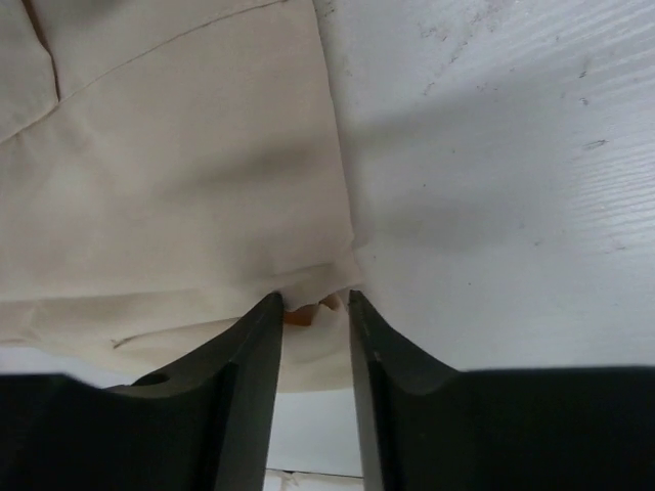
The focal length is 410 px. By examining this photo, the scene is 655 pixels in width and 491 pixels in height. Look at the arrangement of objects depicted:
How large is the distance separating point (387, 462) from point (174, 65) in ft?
0.504

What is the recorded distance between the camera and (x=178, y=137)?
161 mm

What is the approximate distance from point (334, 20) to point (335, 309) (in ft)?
0.347

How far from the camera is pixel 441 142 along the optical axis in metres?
0.148

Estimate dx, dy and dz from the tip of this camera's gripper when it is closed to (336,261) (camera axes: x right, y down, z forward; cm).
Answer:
(0.8, -1.4, 1.3)

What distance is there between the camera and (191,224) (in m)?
0.169

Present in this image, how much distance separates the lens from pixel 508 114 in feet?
0.446

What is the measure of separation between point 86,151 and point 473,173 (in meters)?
0.167

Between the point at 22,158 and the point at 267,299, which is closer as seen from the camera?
the point at 267,299

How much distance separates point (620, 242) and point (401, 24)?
0.108m

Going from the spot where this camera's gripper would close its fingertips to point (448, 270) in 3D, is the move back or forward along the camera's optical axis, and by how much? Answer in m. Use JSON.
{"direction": "forward", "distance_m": 0.022}

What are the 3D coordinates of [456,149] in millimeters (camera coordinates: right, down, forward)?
(46, -36, 147)

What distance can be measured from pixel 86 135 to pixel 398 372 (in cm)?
17.5

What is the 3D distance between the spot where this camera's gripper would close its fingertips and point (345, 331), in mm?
19

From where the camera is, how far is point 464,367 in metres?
0.191

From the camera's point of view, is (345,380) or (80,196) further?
(80,196)

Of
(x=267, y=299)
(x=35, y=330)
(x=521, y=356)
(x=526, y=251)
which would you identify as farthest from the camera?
(x=35, y=330)

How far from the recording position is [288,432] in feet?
0.890

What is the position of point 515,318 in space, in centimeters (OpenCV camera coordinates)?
(7.8, 3.0, 17.0)

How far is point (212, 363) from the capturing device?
83mm

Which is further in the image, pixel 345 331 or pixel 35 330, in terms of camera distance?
pixel 35 330

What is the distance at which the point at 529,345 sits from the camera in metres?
0.173

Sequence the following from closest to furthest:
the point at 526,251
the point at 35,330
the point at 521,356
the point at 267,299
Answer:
the point at 267,299 < the point at 526,251 < the point at 521,356 < the point at 35,330

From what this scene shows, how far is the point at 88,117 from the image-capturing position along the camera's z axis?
0.175 meters

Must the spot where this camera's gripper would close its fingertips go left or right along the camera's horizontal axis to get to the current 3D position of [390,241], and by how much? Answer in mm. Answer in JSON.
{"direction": "right", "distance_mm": 31}

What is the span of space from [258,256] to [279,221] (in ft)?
0.055

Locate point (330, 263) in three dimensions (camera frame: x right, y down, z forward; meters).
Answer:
(0.000, 0.006, 0.161)
